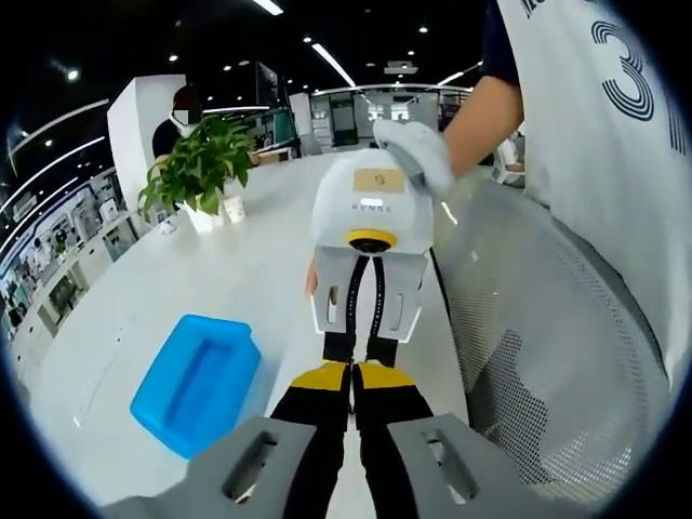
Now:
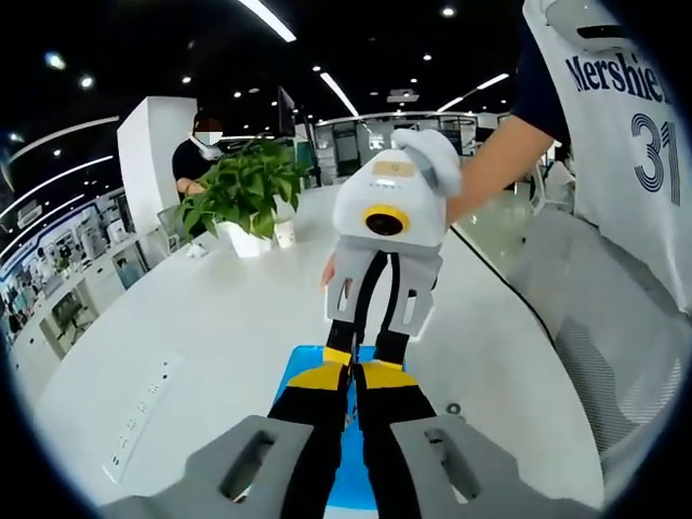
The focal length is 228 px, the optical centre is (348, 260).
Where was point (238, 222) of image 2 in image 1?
[186, 202]
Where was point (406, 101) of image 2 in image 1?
[404, 73]
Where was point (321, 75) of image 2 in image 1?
[313, 46]
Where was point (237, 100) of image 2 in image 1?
[227, 73]
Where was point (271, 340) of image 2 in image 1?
[190, 309]
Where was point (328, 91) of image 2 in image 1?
[321, 62]
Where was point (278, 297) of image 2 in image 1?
[209, 271]
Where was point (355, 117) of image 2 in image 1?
[352, 87]
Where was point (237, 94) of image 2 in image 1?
[227, 67]
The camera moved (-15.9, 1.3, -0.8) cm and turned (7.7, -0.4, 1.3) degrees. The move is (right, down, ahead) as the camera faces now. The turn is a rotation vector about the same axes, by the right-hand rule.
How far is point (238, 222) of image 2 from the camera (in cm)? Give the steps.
In image 1: (186, 202)
Lens distortion: too large to triangulate
Depth by eye ≈ 49.5 cm
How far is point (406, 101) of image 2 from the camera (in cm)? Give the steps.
In image 1: (404, 73)
Lens distortion: too large to triangulate
Depth by eye ≈ 442.7 cm
